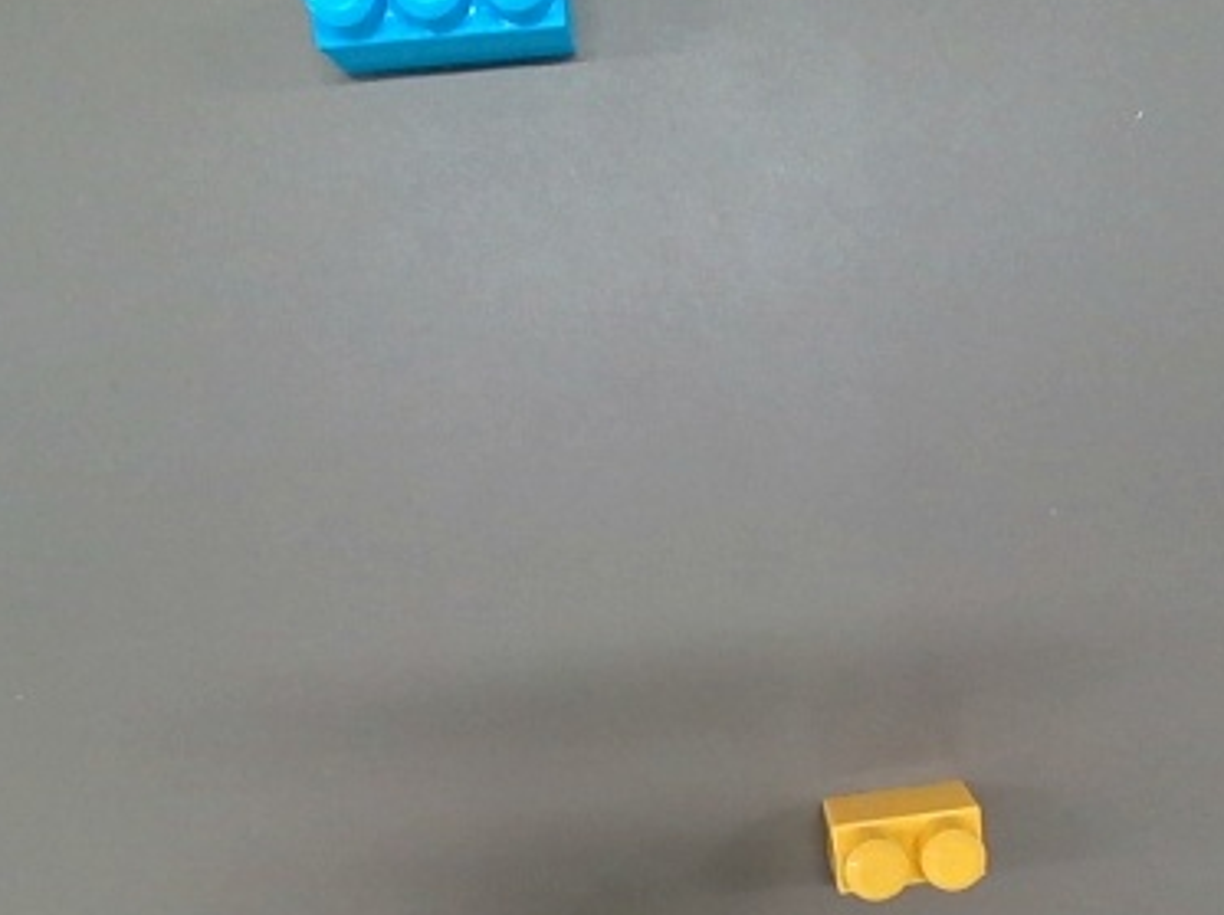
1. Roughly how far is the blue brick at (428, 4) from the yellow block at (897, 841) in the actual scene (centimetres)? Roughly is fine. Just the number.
37
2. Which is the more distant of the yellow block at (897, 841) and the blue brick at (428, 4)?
yellow block
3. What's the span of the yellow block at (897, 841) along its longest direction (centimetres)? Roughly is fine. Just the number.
6
